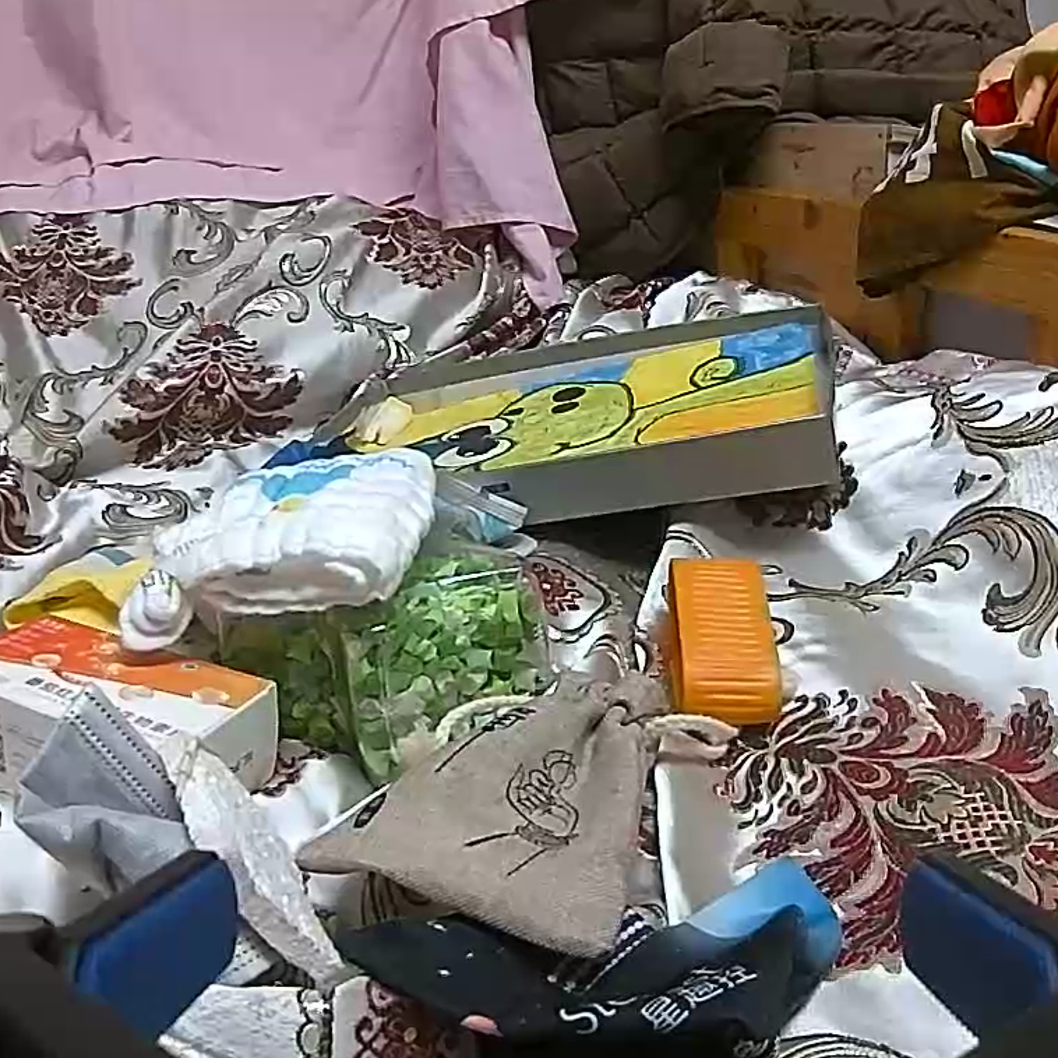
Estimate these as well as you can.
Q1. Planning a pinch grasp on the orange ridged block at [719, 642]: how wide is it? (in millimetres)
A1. 43 mm

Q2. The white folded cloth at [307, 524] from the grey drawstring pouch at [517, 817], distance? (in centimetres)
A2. 15.0 cm

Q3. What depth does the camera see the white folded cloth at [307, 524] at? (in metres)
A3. 0.390 m

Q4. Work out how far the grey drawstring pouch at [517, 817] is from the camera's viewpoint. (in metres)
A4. 0.314 m

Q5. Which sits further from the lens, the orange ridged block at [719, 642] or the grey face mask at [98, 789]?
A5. the orange ridged block

